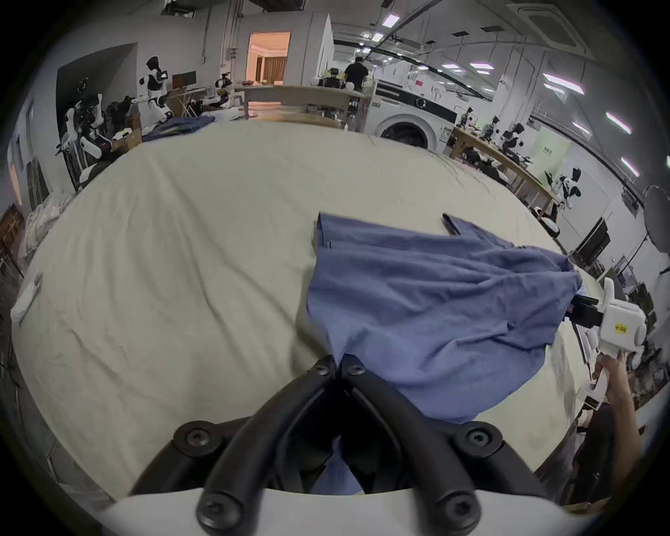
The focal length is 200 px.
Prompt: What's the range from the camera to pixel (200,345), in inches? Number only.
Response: 5.7

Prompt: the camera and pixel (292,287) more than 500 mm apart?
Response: no

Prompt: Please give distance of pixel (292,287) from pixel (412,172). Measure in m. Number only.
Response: 0.493

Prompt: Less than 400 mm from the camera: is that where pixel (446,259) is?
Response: yes

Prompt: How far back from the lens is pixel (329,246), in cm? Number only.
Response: 22.7

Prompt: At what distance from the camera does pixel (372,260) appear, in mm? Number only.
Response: 209

